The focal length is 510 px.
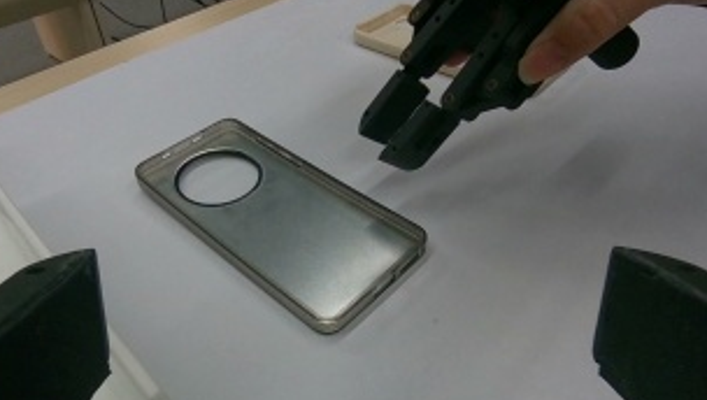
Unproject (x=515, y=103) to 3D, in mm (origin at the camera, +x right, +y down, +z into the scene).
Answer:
(73, -44, 240)

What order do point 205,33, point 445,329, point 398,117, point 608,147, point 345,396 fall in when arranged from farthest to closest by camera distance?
point 205,33, point 608,147, point 398,117, point 445,329, point 345,396

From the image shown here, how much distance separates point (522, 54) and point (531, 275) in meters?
0.104

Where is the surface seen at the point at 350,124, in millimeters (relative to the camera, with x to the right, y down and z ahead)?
(-3, -52, 357)

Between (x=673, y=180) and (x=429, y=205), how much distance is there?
0.480ft

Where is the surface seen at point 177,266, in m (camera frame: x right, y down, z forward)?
(-0.091, 0.034, 0.252)

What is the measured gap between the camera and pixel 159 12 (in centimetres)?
219.3

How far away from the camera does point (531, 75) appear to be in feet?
0.746

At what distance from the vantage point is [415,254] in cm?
26.1

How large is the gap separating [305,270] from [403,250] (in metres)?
0.052

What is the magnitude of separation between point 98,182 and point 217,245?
10.4 cm

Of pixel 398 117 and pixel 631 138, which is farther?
pixel 631 138

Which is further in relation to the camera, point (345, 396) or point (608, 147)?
point (608, 147)

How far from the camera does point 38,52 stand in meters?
2.060

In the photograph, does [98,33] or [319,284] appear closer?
[319,284]

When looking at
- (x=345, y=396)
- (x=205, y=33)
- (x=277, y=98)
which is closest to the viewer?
(x=345, y=396)

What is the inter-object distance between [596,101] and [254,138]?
24.5 cm

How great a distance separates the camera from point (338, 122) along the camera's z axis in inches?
14.19

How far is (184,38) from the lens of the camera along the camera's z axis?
0.474m

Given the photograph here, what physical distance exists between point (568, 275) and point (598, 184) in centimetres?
8.0

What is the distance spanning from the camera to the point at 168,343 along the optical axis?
217 millimetres

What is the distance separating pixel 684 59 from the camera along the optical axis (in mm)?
428

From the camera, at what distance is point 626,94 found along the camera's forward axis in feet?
1.272
